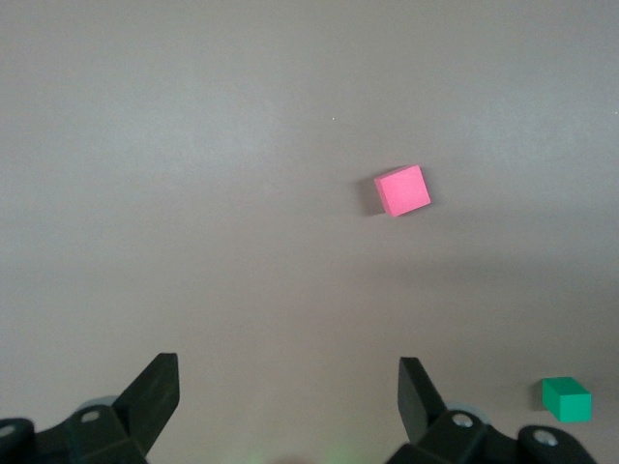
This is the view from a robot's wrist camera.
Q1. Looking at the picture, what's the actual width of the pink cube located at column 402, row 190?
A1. 6.3 cm

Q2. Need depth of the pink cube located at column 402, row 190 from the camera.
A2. 54.3 cm

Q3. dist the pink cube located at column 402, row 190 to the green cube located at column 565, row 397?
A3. 43.5 cm

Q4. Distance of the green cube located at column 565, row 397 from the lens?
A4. 60.2 cm

